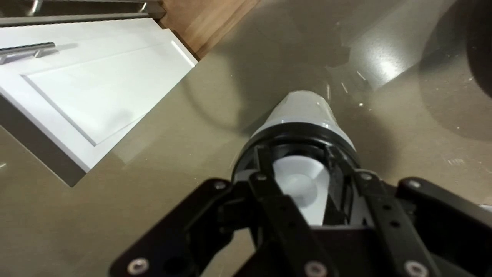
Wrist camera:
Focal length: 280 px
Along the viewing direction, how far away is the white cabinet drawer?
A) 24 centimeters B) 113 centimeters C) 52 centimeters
C
